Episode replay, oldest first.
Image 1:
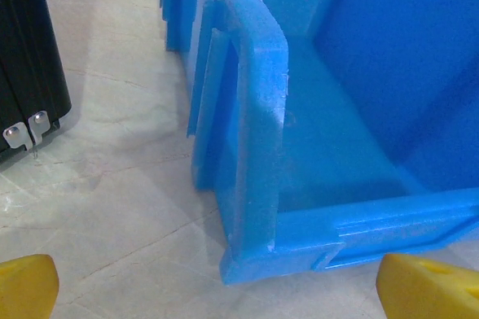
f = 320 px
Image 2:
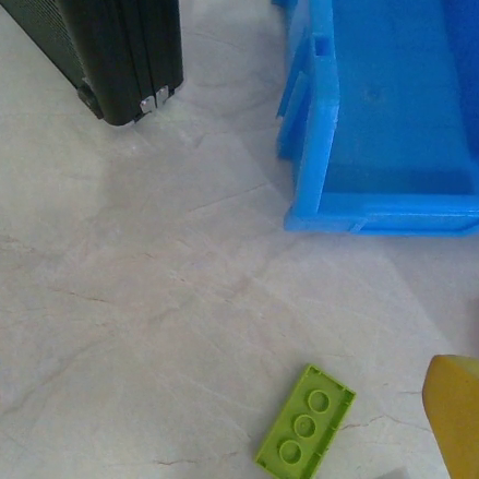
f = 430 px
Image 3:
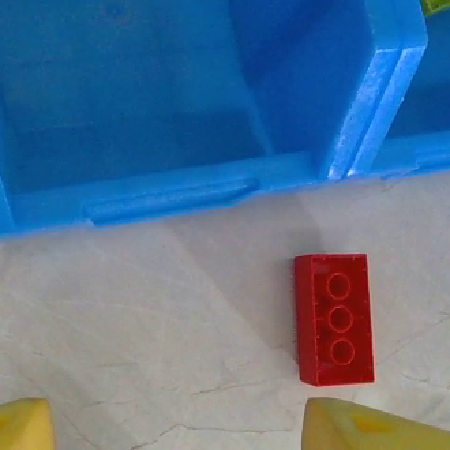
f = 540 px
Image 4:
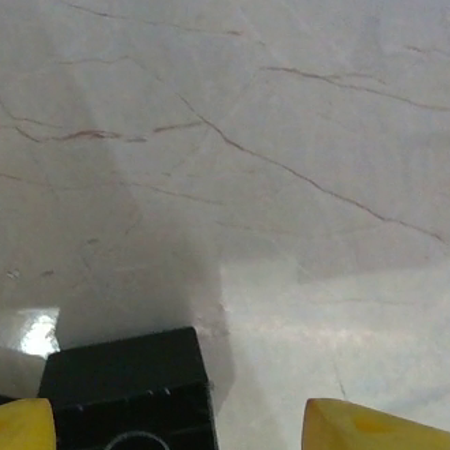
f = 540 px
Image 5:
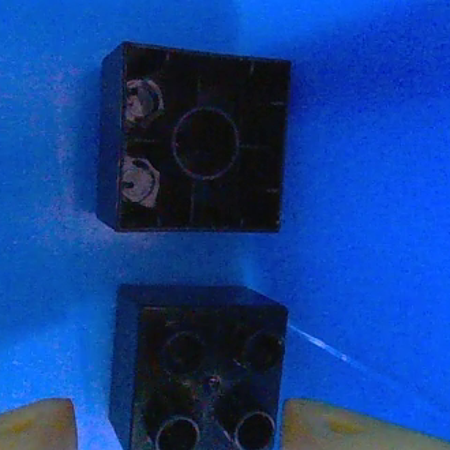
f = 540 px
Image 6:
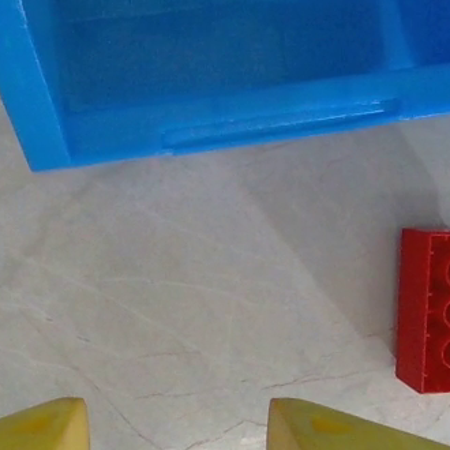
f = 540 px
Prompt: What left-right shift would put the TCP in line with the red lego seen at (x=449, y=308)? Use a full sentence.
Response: Compared with the fingertips, the red lego seen at (x=449, y=308) sits off to the side by 10.8 cm right.

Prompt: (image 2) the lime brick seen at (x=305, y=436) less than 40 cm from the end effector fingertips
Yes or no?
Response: Yes.

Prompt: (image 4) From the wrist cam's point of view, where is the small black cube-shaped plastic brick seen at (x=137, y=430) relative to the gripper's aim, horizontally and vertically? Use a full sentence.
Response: In the wrist camera view, aligning the jaws with the small black cube-shaped plastic brick seen at (x=137, y=430) takes a move of 0.8 cm left and 0.6 cm down.

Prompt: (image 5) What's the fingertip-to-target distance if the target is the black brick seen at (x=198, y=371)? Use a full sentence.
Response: From the end effector fingertips to the black brick seen at (x=198, y=371) it is 1.3 cm.

